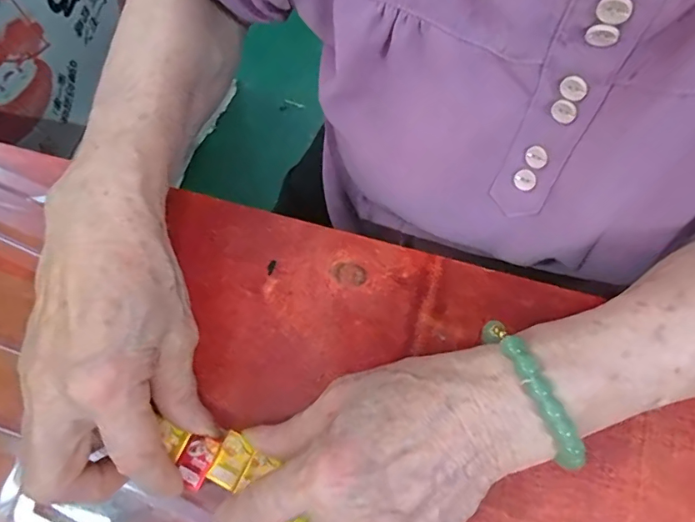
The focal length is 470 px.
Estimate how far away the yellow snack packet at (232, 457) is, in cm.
23.5
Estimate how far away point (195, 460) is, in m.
0.234
